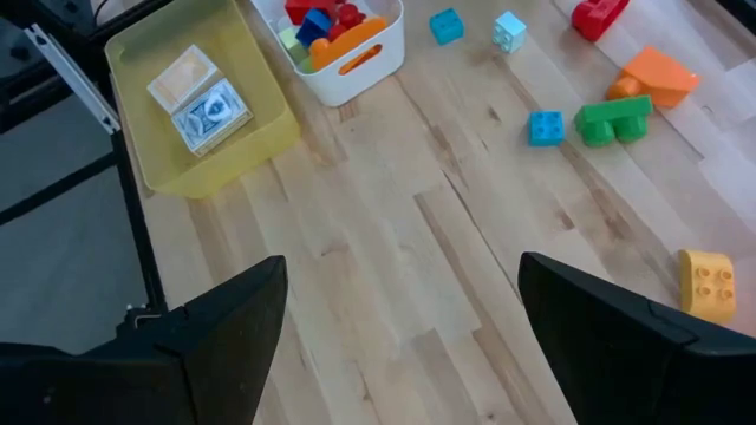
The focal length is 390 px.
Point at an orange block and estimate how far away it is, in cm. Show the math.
Location: (652, 76)
Edges: (624, 67), (677, 104)
Apparent size = √((677 - 624)² + (104 - 67)²) = 65 px
Real size ≈ 6.6 cm
Depth = focal length × real size / apparent size = 390 × 6.6 / 65 = 39.6 cm
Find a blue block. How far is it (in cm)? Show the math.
Location: (447, 28)
Edges: (433, 33), (460, 20)
Apparent size = √((460 - 433)² + (33 - 20)²) = 30 px
Real size ≈ 3.6 cm
Depth = focal length × real size / apparent size = 390 × 3.6 / 30 = 46.8 cm
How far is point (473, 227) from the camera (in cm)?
41.0
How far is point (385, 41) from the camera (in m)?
0.426
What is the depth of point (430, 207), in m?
0.426
